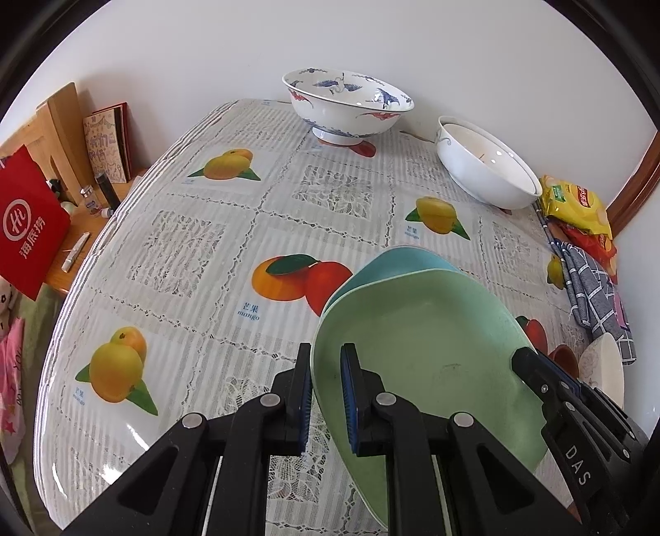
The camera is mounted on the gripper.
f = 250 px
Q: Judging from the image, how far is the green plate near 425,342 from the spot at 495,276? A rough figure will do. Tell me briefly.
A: Straight line: 171 millimeters.
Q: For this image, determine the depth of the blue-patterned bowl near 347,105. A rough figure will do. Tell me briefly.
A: The blue-patterned bowl near 347,105 sits about 220 millimeters away.
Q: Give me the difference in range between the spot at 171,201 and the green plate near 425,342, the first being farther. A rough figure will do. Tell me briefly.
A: Just about 77 millimeters.
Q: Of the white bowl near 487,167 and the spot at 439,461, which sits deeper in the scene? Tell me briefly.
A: Farther: the white bowl near 487,167
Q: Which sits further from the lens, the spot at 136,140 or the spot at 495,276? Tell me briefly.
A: Farther: the spot at 136,140
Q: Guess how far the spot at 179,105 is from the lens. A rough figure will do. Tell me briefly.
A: About 366 millimeters from the camera.
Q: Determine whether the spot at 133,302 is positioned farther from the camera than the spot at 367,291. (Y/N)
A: Y
